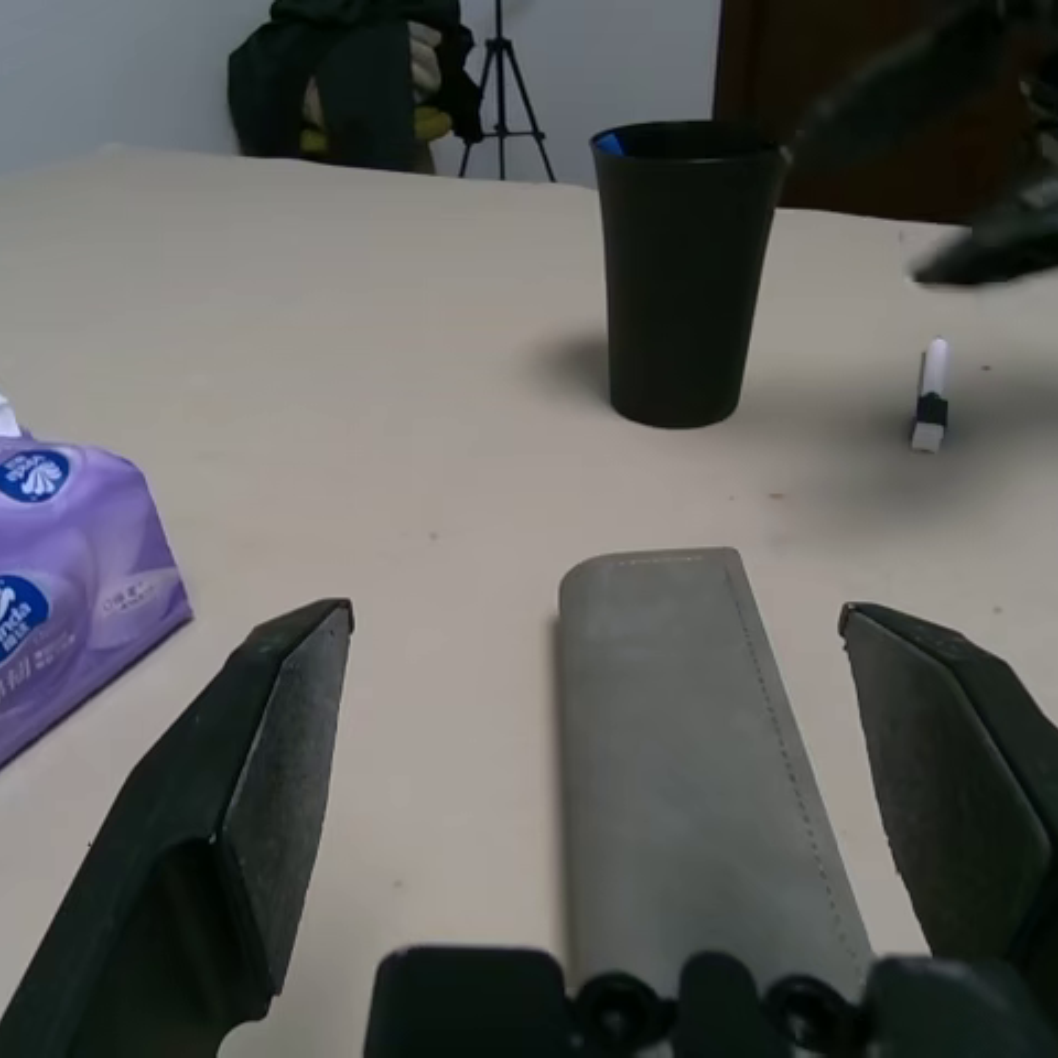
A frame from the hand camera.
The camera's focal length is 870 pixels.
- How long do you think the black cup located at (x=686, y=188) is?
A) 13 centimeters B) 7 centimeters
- A
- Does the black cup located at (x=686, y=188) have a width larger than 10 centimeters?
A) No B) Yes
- A
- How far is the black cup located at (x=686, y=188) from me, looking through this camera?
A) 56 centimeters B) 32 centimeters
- B
